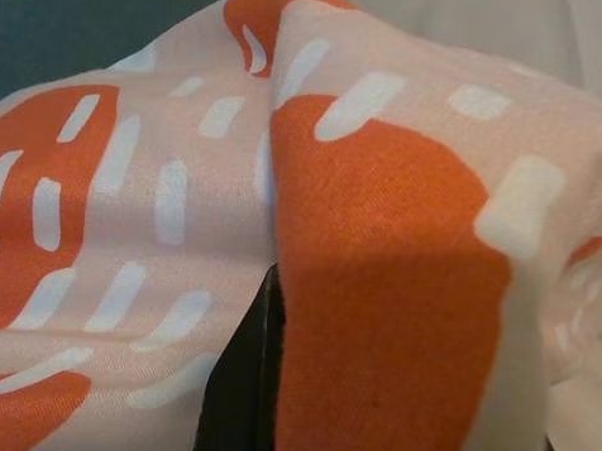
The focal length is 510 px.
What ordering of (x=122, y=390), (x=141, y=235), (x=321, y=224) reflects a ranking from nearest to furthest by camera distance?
(x=321, y=224)
(x=122, y=390)
(x=141, y=235)

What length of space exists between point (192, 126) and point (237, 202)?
28mm

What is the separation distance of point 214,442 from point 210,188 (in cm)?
5.3

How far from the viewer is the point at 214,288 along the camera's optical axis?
10.5 centimetres

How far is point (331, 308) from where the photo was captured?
62 mm

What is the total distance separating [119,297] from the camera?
112 millimetres

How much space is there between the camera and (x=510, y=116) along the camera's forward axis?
7.6 centimetres

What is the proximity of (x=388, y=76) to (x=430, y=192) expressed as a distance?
0.03m

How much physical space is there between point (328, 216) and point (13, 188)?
88 mm

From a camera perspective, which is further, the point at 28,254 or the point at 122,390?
the point at 28,254

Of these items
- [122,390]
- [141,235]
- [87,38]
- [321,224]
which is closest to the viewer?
[321,224]

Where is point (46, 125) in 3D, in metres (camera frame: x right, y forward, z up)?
(-0.067, 0.135, 0.026)

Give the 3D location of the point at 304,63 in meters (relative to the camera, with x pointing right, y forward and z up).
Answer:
(0.000, 0.091, 0.028)

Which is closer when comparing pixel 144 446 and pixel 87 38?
pixel 144 446

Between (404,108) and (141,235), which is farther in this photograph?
(141,235)

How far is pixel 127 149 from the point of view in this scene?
0.12 meters

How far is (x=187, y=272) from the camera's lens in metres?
0.11

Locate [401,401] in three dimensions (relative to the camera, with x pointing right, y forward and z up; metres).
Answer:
(0.011, 0.058, -0.019)

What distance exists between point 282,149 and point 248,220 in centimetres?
2.5

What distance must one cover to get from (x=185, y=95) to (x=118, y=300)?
0.06 m

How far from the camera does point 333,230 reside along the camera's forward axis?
6.4cm

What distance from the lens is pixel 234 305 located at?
4.04 inches

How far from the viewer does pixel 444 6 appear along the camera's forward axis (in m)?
0.62
